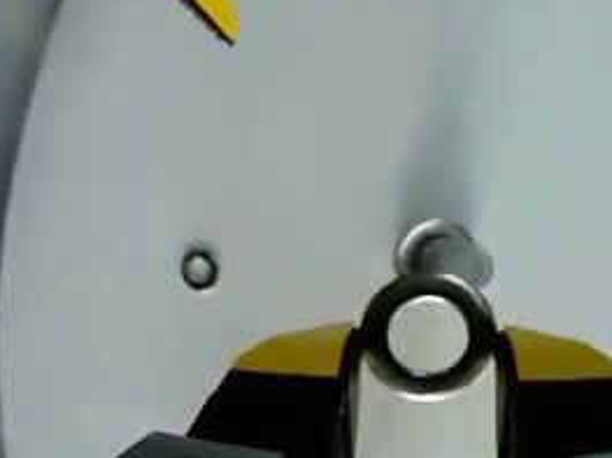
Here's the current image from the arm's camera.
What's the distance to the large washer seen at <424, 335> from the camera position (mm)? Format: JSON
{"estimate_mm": 213}
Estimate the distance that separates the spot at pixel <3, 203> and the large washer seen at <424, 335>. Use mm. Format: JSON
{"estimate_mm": 236}
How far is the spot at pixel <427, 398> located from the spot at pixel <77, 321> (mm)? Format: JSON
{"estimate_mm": 179}
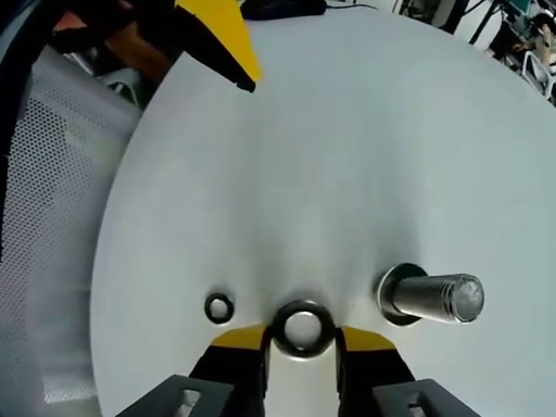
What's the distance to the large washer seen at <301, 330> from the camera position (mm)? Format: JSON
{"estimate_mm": 112}
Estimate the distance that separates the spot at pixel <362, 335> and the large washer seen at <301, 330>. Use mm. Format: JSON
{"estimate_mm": 40}
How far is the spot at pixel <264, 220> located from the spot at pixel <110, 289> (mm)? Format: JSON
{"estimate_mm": 127}
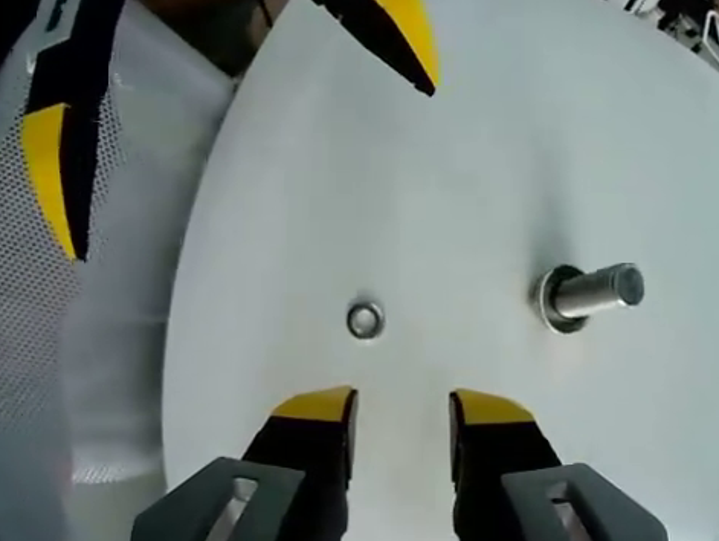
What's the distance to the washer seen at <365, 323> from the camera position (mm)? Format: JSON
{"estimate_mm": 161}
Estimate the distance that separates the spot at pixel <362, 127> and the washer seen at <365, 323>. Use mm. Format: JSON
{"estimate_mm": 114}
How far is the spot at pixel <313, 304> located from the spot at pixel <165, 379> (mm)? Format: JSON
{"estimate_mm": 108}
